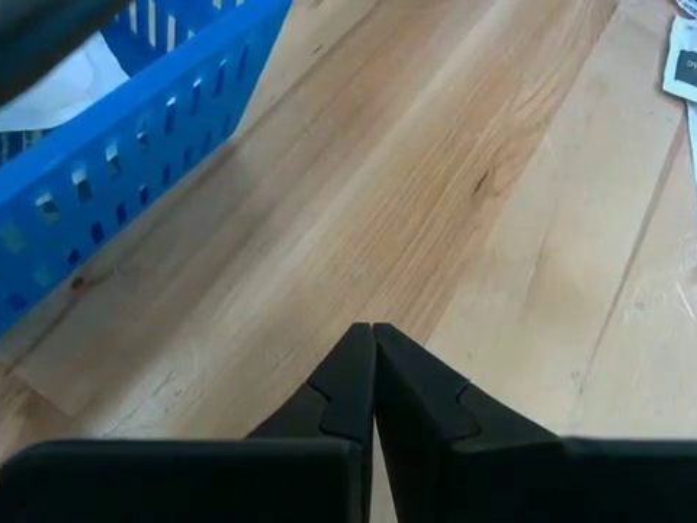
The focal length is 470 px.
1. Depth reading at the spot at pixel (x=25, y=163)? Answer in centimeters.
7.7 centimetres
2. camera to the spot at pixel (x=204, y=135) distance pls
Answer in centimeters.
12.1 centimetres
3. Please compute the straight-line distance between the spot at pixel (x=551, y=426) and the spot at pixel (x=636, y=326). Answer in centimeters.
4.6 centimetres
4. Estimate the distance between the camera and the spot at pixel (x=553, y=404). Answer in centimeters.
13.0 centimetres
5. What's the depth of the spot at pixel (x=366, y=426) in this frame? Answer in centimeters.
6.2 centimetres
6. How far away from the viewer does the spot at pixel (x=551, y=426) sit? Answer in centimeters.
12.7 centimetres
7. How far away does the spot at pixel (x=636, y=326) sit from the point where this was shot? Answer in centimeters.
14.7 centimetres
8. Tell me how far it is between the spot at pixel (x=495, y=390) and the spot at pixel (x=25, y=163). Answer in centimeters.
11.9 centimetres
